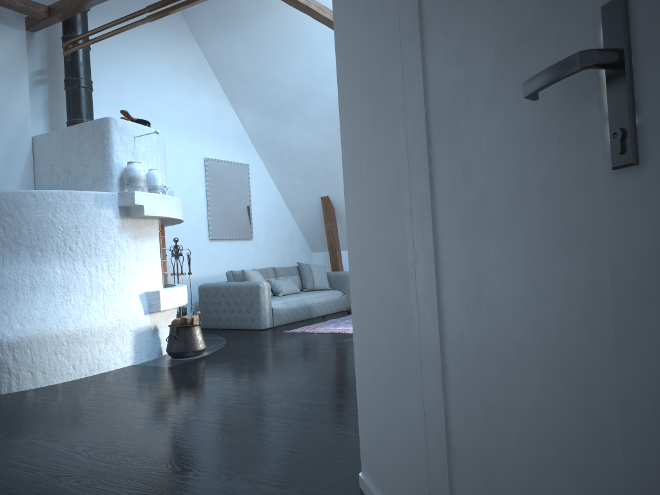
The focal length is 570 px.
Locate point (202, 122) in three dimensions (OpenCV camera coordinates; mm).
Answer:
(-1852, -1815, 8316)

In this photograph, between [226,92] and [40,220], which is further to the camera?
[226,92]

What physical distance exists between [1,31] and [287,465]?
5.44 meters

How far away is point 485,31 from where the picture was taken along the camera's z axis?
1077 mm

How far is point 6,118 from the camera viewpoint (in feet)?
18.7

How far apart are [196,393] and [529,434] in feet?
10.7

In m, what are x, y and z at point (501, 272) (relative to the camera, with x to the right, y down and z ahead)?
(0.32, 0.05, 1.07)

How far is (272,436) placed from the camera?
2.89 metres

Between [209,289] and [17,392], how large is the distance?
3.42 meters

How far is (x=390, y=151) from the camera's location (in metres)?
1.66

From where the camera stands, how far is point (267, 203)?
31.2 ft

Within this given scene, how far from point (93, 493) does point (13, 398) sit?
228cm

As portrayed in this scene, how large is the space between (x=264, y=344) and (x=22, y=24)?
13.6 feet

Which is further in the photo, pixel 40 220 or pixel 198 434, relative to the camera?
pixel 40 220

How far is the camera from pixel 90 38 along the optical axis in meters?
6.79

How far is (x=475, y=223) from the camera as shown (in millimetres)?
1161

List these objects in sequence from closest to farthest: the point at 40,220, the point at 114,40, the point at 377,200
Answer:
the point at 377,200 → the point at 40,220 → the point at 114,40

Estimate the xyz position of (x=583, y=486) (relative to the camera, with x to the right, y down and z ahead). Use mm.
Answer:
(383, 361, 863)

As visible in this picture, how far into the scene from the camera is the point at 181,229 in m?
7.84

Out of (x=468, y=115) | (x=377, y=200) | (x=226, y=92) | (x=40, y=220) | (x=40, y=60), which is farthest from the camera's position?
(x=226, y=92)

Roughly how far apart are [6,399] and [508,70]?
4.30 m

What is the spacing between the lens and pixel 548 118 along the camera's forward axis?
89cm

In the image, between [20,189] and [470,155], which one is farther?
[20,189]
